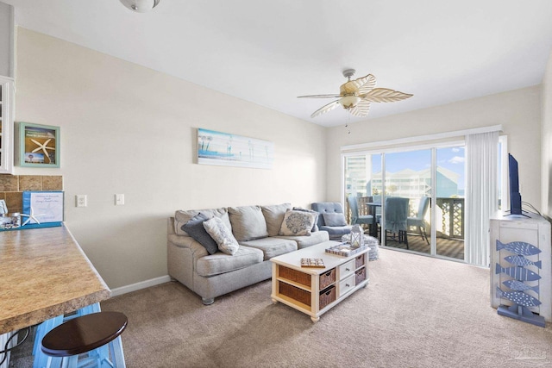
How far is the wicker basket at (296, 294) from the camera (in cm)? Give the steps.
Endpoints: (278, 286), (311, 300)
True span: about 34.2 cm
Apparent span = sqrt((311 - 278)^2 + (300 - 286)^2) = 36 px
Focal length: about 250 px
Depth = focal length * true span / apparent span = 250 * 34.2 / 36 = 237.5 cm
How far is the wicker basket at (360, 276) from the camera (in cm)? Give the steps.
Endpoints: (365, 267), (355, 285)
True span: about 23.9 cm
Apparent span = sqrt((365 - 355)^2 + (285 - 267)^2) = 21 px
Depth = focal length * true span / apparent span = 250 * 23.9 / 21 = 284.5 cm
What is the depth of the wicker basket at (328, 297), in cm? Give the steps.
Endpoints: (335, 285), (319, 310)
True span: about 27.1 cm
Apparent span = sqrt((335 - 319)^2 + (310 - 285)^2) = 30 px
Depth = focal length * true span / apparent span = 250 * 27.1 / 30 = 225.8 cm
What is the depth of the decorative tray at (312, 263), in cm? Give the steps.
Endpoints: (300, 262), (324, 263)
True span: about 22.4 cm
Apparent span = sqrt((324 - 300)^2 + (263 - 262)^2) = 24 px
Depth = focal length * true span / apparent span = 250 * 22.4 / 24 = 233.3 cm
